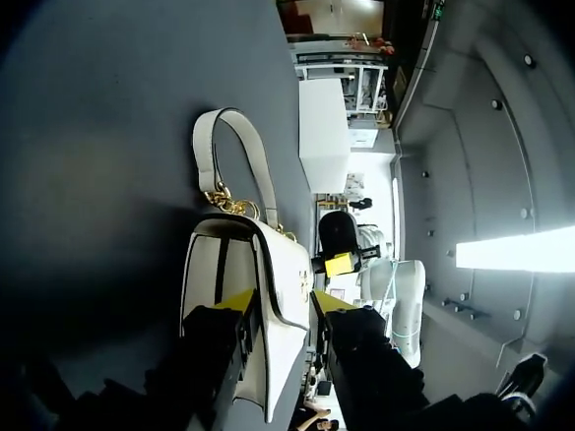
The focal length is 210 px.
Please tell me the depth of the short strap at x=253, y=149 as seen from the camera. Roughly is fine. Use a full sentence.

The estimated depth of the short strap at x=253, y=149 from the camera is 22 centimeters.

Does the gap between the lens and the spot at pixel x=439, y=213 exceed 470 centimeters? (Y/N)

N.

How far is the spot at pixel x=385, y=306 from me, looking through this camera? Roughly is fine. Use a full sentence.

Measured from the camera, the spot at pixel x=385, y=306 is 43 centimeters away.

Judge whether the spot at pixel x=414, y=110 lies more than 540 centimeters away from the camera. (Y/N)

N.

the depth at the spot at pixel x=442, y=290? Roughly is fine. Use a full sentence.

The distance from the camera to the spot at pixel x=442, y=290 is 309 centimeters.

Has the spot at pixel x=439, y=350 got more than 140 centimeters of space between it and the camera? (Y/N)

Y.

Which sits in front relative to the camera, the spot at pixel x=213, y=275 or the spot at pixel x=359, y=62? Use a full sentence.

Between the spot at pixel x=213, y=275 and the spot at pixel x=359, y=62, the one closer to the camera is the spot at pixel x=213, y=275.

